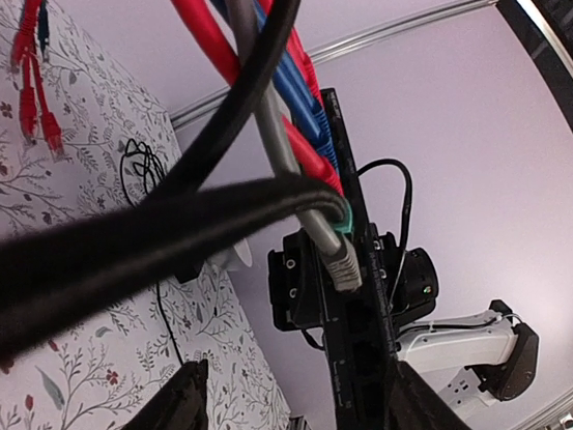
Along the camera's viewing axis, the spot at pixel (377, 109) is 763 millimeters out.
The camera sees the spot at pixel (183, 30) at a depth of 537 millimeters.
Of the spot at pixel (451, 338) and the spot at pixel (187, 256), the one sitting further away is the spot at pixel (451, 338).
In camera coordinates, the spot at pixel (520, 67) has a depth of 735 millimeters.
